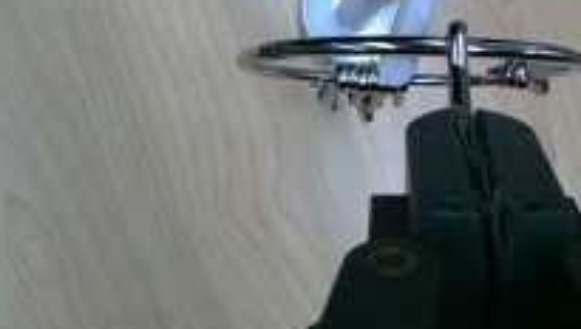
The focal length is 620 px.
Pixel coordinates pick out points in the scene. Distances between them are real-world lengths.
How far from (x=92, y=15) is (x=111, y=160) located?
73 mm

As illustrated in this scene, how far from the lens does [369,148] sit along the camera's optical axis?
13.28 inches

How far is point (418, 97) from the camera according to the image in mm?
336

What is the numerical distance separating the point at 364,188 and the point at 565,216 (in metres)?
0.264

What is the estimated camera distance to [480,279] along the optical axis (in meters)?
0.080

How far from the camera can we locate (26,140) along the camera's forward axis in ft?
1.083

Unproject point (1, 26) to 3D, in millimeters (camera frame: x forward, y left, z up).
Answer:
(325, 138, 68)

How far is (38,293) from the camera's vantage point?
33.6cm

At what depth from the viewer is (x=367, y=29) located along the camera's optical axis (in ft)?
1.046

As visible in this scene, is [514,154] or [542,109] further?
[542,109]

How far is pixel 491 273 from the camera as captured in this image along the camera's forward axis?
3.16 inches

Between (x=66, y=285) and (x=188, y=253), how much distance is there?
0.195 ft

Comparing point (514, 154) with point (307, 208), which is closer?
point (514, 154)

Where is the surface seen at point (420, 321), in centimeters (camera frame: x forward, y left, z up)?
(6.3, -1.3, -1.6)

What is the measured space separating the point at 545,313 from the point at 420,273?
0.020m

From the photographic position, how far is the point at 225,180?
335 millimetres

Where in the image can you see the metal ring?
[412,52]
